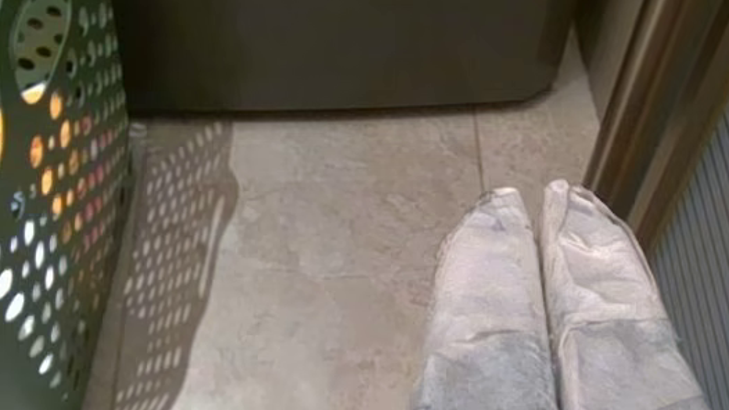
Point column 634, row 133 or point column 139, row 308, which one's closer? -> point column 634, row 133
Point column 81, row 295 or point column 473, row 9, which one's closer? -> point column 81, row 295
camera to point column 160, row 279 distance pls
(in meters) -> 0.832 m
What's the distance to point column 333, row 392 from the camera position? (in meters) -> 0.765 m
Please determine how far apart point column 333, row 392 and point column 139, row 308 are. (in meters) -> 0.191 m
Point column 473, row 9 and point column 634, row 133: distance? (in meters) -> 0.496 m
